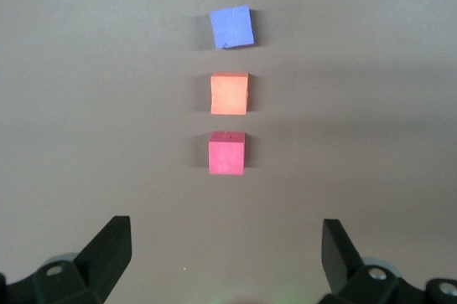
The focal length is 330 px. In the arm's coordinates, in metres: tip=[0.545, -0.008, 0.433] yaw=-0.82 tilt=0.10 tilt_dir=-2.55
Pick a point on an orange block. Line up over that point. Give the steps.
Orange block: at (229, 85)
Going straight down, the gripper lands at: (245, 108)
Offset right in the picture ~ -0.025 m
Offset up in the picture ~ 0.039 m
Picture right, in the arm's axes = (cos(yaw), sin(yaw)) = (cos(-0.82), sin(-0.82)) = (0.682, -0.731)
Picture up, in the arm's axes = (-sin(yaw), cos(yaw)) = (0.731, 0.682)
Move = offset right * picture right + offset up * picture up = -0.025 * (0.682, -0.731) + 0.039 * (0.731, 0.682) = (0.011, 0.045) m
Target = tip + move = (0.545, -0.008) + (0.011, 0.045) = (0.556, 0.037) m
Distance to move = sqrt(0.011**2 + 0.045**2) = 0.046 m
Already lined up (within 0.02 m)? 0.046 >= 0.02, so no
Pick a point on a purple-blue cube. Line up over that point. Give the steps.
Purple-blue cube: at (231, 23)
Going straight down, the gripper lands at: (245, 108)
Offset right in the picture ~ -0.020 m
Offset up in the picture ~ 0.137 m
Picture right, in the arm's axes = (cos(yaw), sin(yaw)) = (cos(-0.82), sin(-0.82)) = (0.682, -0.731)
Picture up, in the arm's axes = (-sin(yaw), cos(yaw)) = (0.731, 0.682)
Move = offset right * picture right + offset up * picture up = -0.020 * (0.682, -0.731) + 0.137 * (0.731, 0.682) = (0.087, 0.108) m
Target = tip + move = (0.545, -0.008) + (0.087, 0.108) = (0.632, 0.100) m
Distance to move = sqrt(0.087**2 + 0.108**2) = 0.139 m
Already lined up (within 0.02 m)? 0.139 >= 0.02, so no
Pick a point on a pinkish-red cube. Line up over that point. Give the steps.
Pinkish-red cube: at (226, 145)
Going straight down, the gripper lands at: (245, 108)
Offset right in the picture ~ -0.032 m
Offset up in the picture ~ -0.063 m
Picture right, in the arm's axes = (cos(yaw), sin(yaw)) = (cos(-0.82), sin(-0.82)) = (0.682, -0.731)
Picture up, in the arm's axes = (-sin(yaw), cos(yaw)) = (0.731, 0.682)
Move = offset right * picture right + offset up * picture up = -0.032 * (0.682, -0.731) + (-0.063) * (0.731, 0.682) = (-0.068, -0.020) m
Target = tip + move = (0.545, -0.008) + (-0.068, -0.020) = (0.477, -0.028) m
Distance to move = sqrt((-0.068)**2 + (-0.020)**2) = 0.071 m
Already lined up (within 0.02 m)? 0.071 >= 0.02, so no
